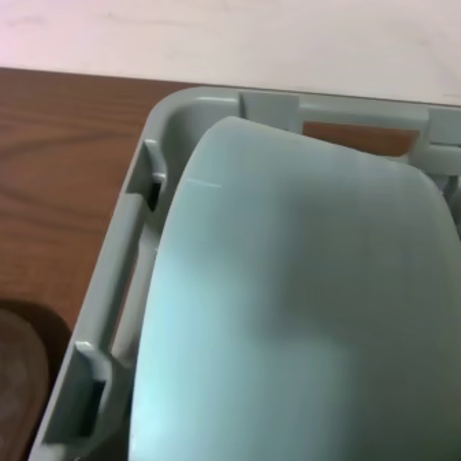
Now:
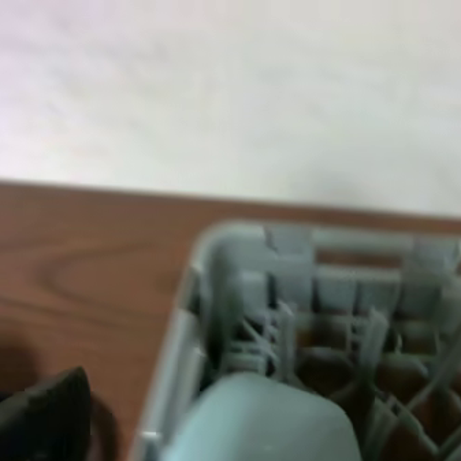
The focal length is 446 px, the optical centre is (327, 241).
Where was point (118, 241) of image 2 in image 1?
[70, 130]
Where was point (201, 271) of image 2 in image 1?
[157, 147]
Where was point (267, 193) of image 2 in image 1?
[248, 75]
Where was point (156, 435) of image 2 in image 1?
[90, 348]
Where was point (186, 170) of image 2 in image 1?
[148, 44]
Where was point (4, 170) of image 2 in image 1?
out of view
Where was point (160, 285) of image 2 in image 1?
[122, 180]
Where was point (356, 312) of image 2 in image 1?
hidden
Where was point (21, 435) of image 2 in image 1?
on the gripper
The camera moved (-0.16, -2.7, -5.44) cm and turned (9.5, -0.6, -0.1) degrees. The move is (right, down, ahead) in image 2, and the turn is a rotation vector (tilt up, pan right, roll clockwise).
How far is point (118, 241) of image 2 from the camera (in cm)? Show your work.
Same point in image 1: (70, 130)
Lens distortion: small
Without the rotation = (70, 130) rotated by (-9.5, 0.6, 0.1) degrees = (83, 206)
Shift in x = 83 - 118 = -35 px
Pixels from centre = 83 - 327 = -244 px
Depth = (focal length * move right - pixels from centre * move ahead) / shift = (446 * (-0.16) - (-244) * (-5.44)) / (-35) = (-71.36 - 1327.36) / (-35) = -1398.72 / (-35) = 40.0 cm
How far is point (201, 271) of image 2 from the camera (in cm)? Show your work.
Same point in image 1: (157, 147)
Lens distortion: small
Without the rotation = (157, 147) rotated by (-9.5, 0.6, 0.1) degrees = (166, 222)
Shift in y = 222 - 271 = -49 px
Pixels from centre = 222 - 241 = -19 px
Depth = (focal length * move down - pixels from centre * move ahead) / shift = (446 * (-2.7) - (-19) * (-5.44)) / (-49) = (-1204.2 - 103.36) / (-49) = -1307.56 / (-49) = 26.7 cm
